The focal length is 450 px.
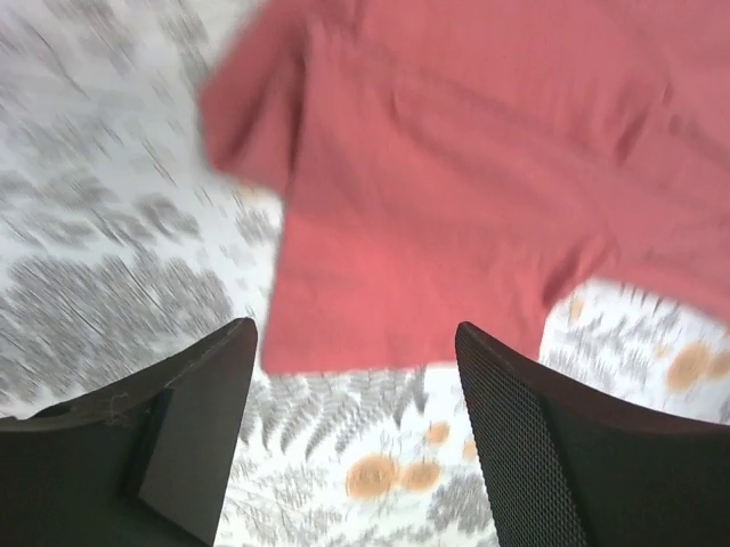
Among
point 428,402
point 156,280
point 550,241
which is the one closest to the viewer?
point 156,280

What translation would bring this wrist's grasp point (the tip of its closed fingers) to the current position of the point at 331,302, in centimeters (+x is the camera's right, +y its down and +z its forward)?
(-1.3, -0.4, 11.2)

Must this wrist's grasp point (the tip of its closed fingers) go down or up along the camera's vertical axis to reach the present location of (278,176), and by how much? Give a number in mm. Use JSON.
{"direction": "up", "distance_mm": 67}

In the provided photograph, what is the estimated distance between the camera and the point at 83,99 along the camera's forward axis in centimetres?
19.4

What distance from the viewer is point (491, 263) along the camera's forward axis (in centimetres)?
27.9

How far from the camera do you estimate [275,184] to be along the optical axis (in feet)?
0.720

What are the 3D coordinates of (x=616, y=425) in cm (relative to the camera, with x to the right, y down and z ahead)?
(3.8, 2.2, 6.5)

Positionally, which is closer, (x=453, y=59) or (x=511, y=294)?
(x=453, y=59)

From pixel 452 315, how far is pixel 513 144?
109 millimetres

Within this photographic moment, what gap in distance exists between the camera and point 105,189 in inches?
8.21

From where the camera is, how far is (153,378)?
0.304ft

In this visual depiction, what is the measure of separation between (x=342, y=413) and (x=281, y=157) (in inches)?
6.66

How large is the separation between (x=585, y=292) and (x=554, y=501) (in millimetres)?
276

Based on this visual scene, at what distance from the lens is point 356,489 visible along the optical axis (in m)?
0.322

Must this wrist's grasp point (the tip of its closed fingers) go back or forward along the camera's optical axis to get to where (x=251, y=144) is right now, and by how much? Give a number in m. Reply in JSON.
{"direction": "forward", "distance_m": 0.055}

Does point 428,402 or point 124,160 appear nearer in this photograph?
point 124,160

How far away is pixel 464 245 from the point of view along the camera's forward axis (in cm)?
27.1

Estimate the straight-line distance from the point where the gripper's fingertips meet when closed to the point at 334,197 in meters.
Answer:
0.105

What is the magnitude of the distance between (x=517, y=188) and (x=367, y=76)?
0.109m

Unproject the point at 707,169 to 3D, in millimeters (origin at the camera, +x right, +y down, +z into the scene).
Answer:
(241, -74, 302)

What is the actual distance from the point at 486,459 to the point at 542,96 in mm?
218

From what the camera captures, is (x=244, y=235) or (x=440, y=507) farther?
(x=440, y=507)

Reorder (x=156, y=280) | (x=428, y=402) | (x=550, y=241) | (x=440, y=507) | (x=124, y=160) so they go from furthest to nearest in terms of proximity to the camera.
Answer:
1. (x=440, y=507)
2. (x=428, y=402)
3. (x=550, y=241)
4. (x=156, y=280)
5. (x=124, y=160)

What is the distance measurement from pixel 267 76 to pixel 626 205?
0.785 ft

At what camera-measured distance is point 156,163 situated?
0.211m

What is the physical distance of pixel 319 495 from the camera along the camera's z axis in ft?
1.029

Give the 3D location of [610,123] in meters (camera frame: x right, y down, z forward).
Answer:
(0.153, -0.093, 0.267)
